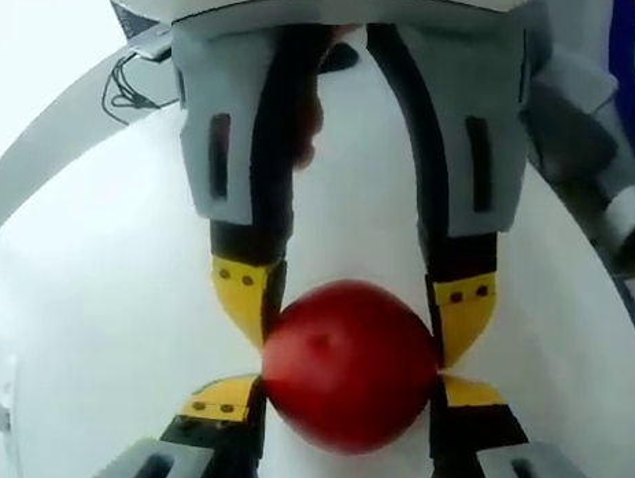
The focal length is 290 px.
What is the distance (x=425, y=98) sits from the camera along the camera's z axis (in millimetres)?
68

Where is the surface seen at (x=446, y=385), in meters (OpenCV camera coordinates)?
(0.050, 0.056, 0.094)

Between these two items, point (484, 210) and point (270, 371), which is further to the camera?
point (270, 371)

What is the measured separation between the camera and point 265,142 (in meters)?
0.093

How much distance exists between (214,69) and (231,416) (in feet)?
0.360

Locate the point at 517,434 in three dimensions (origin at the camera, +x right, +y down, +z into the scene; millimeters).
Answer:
(57, 56, 54)

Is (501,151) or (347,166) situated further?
(347,166)

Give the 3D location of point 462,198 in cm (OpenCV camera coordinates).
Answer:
(4.4, -1.3, 8.1)

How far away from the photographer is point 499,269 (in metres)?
0.140

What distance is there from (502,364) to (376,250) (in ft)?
0.313

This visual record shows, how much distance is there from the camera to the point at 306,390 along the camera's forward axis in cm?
9.3

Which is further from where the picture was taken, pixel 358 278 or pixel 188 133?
pixel 358 278

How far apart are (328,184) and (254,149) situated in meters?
0.122

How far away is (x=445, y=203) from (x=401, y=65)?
4.4cm

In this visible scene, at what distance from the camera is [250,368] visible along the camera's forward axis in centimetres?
13.9

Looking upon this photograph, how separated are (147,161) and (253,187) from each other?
30.8 cm

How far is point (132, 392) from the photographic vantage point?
14.0 cm

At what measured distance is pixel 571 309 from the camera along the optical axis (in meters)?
0.113

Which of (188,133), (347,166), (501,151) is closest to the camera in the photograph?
(501,151)

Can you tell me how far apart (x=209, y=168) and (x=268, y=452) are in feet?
0.420

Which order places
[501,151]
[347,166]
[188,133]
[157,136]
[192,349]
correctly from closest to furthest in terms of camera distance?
[501,151], [188,133], [192,349], [347,166], [157,136]

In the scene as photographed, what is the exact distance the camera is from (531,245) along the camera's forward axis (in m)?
0.143

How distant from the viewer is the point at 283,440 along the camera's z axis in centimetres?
11.3
